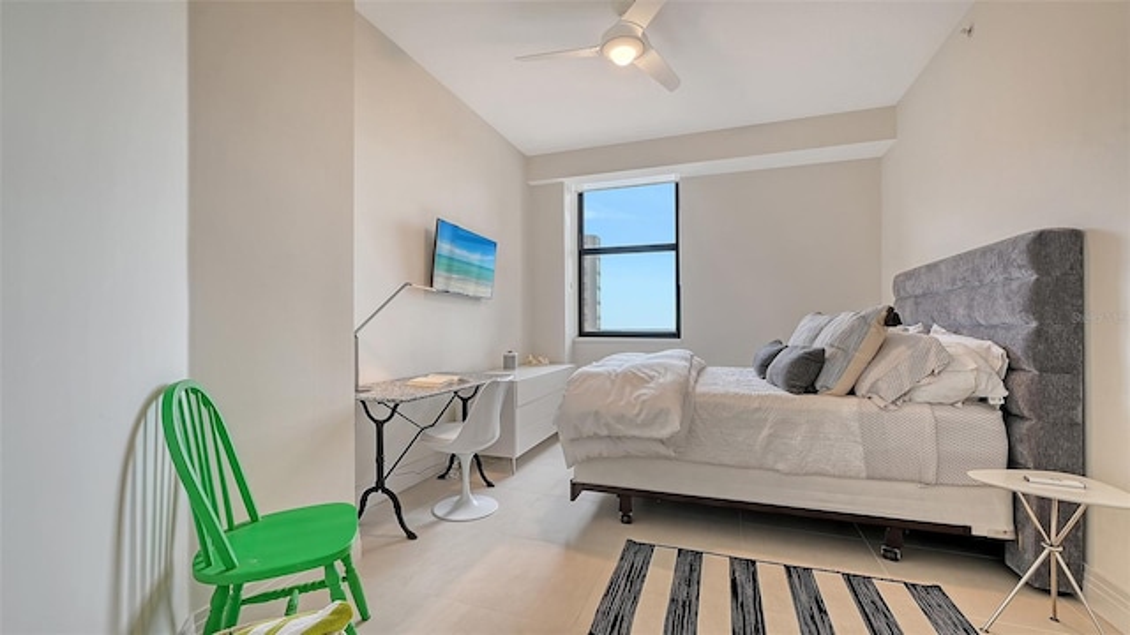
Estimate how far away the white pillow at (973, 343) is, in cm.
194.5
